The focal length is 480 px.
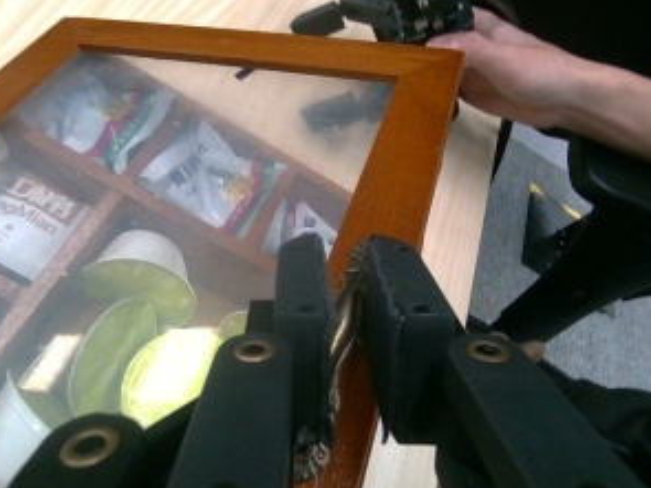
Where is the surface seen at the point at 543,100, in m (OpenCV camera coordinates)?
(0.156, -0.103, 0.351)

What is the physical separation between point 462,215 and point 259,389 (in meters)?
0.346

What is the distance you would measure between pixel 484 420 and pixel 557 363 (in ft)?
4.682

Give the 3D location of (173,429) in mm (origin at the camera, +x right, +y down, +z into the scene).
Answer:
(-22, 27, 67)

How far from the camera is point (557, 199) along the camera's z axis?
1.720 metres

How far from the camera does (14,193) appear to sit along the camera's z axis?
0.625 ft

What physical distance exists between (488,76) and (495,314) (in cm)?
110.4

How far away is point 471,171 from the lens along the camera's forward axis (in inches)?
16.50

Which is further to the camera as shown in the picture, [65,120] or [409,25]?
[409,25]

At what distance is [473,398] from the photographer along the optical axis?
6.4 cm

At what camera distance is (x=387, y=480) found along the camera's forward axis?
0.258m

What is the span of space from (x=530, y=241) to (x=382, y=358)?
1.587m

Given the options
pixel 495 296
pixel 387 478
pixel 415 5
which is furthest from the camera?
pixel 495 296

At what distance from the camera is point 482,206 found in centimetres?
40.4

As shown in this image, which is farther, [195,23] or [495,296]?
[495,296]

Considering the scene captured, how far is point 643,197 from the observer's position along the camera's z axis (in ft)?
1.214

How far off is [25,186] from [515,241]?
1.511 m

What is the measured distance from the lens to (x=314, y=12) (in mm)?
372

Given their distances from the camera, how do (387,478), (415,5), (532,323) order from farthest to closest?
(532,323), (415,5), (387,478)

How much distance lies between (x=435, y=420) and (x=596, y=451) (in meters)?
0.030

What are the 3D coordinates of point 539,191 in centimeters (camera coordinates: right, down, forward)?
(73.7, -18.3, 169.7)

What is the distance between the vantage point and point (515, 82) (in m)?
0.338

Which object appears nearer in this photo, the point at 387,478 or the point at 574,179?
the point at 387,478
